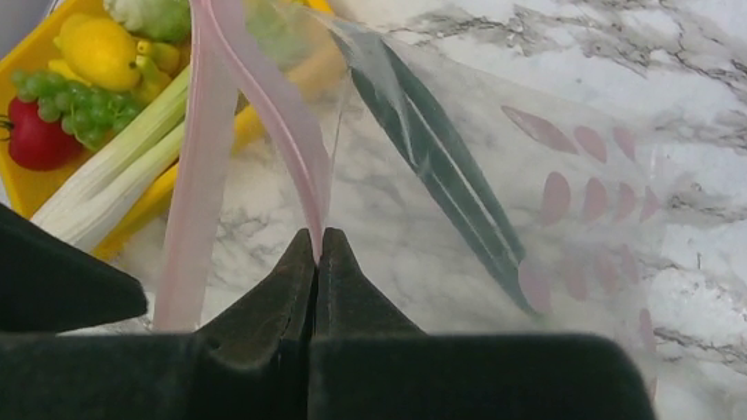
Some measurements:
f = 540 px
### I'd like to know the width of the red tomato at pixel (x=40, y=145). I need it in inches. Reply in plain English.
The width across the red tomato at pixel (x=40, y=145) works out to 2.8 inches.

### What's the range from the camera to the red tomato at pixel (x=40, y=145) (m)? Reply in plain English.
Along the camera's viewing axis, the red tomato at pixel (x=40, y=145) is 0.534 metres out.

